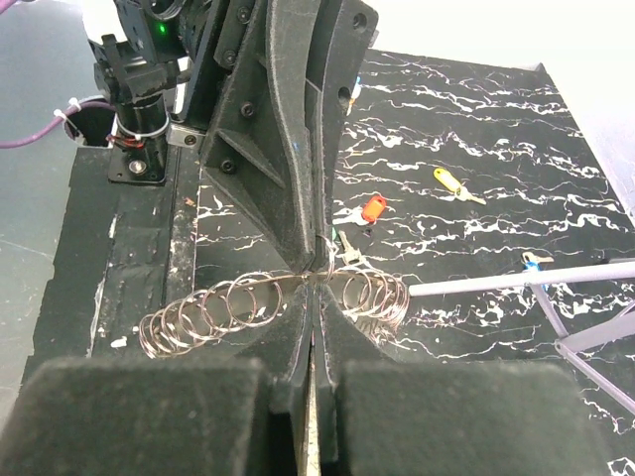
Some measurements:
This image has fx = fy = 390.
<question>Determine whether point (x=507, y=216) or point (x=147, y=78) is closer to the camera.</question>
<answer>point (x=147, y=78)</answer>
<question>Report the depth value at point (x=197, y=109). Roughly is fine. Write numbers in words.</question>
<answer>nineteen centimetres</answer>
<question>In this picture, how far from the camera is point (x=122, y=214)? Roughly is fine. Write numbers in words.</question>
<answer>forty-seven centimetres</answer>
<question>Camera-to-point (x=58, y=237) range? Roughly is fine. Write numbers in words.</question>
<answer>forty-four centimetres</answer>
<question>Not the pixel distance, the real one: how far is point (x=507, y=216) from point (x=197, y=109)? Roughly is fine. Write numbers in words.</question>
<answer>fifty-four centimetres</answer>
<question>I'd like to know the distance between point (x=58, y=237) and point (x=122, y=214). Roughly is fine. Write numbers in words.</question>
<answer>seven centimetres</answer>
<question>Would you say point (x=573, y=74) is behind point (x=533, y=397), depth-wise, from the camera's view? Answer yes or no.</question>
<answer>yes</answer>
